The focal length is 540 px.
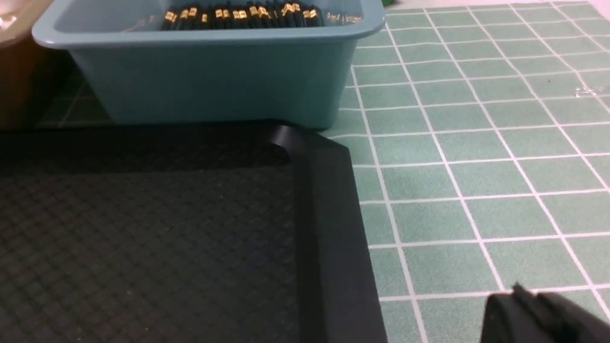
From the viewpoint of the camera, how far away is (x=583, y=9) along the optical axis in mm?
537

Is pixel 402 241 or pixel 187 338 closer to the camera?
pixel 187 338

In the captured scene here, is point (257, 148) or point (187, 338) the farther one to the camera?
point (257, 148)

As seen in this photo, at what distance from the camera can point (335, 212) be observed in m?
0.29

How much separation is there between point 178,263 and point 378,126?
0.18 meters

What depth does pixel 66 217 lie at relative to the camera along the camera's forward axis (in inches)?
13.07

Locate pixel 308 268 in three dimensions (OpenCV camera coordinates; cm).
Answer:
(0.2, 5.2, 29.1)

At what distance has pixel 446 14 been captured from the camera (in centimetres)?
54.3

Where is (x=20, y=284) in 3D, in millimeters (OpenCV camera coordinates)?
(-149, 60, 292)

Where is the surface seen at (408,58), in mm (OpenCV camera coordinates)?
(90, -98, 475)

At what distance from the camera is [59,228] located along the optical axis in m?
0.32

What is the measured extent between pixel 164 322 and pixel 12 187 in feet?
0.53

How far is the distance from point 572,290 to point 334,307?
0.13 metres

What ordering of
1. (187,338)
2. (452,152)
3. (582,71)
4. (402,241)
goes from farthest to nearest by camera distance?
(582,71) > (452,152) > (402,241) > (187,338)

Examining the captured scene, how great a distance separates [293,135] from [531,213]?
0.523 feet

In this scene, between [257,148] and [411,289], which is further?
[257,148]

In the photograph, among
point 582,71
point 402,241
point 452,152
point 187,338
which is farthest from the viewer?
point 582,71

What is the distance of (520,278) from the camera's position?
0.28 metres

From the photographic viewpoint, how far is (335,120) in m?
0.41

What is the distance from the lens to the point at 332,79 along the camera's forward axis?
1.184 ft

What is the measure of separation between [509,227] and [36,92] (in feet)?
1.14

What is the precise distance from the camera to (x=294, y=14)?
0.55 m
